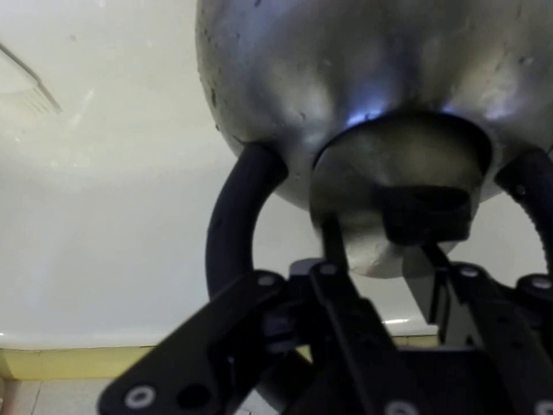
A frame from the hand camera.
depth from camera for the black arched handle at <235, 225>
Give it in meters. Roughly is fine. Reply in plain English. The range from the camera to the black arched handle at <235, 225> is 0.14 m.
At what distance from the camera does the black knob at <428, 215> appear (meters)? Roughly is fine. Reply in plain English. In camera coordinates, the black knob at <428, 215> has a depth of 0.13 m.
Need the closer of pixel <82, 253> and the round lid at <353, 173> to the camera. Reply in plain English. Comparing pixel <82, 253> with the round lid at <353, 173>, the nearer to the camera is the round lid at <353, 173>.
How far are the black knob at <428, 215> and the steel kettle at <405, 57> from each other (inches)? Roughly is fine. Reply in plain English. In the real scene, the black knob at <428, 215> and the steel kettle at <405, 57> are separated by 2 in, point to point.
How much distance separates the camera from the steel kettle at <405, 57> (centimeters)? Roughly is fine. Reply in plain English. The camera is separated from the steel kettle at <405, 57> by 12 cm.
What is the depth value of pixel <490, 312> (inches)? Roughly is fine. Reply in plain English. Pixel <490, 312> has a depth from the camera of 4 in.
